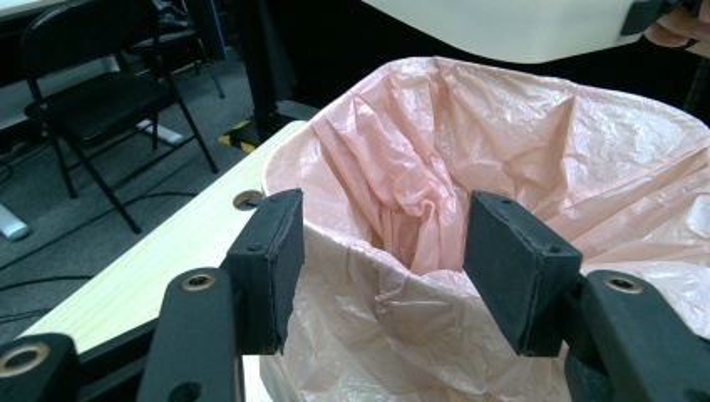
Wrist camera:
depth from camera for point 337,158 20.0cm
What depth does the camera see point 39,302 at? 120.5cm
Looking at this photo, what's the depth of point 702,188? 15.6cm
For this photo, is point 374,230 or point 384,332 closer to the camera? point 384,332
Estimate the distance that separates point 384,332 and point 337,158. 10.0cm
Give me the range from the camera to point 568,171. 20.4cm
